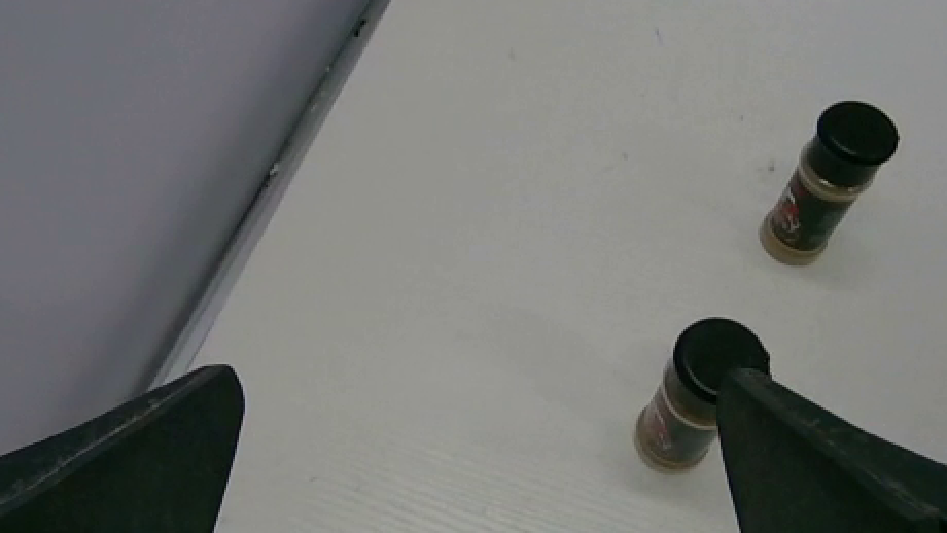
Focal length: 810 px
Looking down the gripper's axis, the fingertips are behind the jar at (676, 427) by 0.107 meters.
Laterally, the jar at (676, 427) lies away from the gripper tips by 0.082 meters to the right.
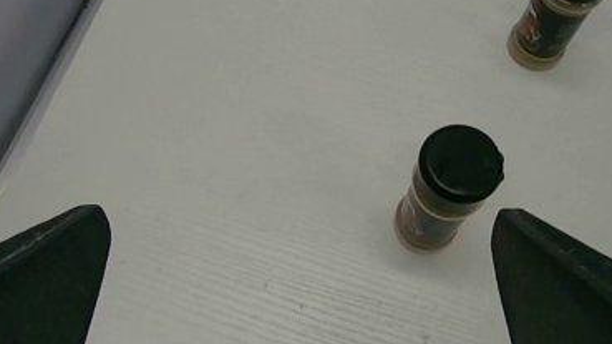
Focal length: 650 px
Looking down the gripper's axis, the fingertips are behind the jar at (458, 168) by 0.108 meters.
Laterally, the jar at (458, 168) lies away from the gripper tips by 0.069 meters to the right.
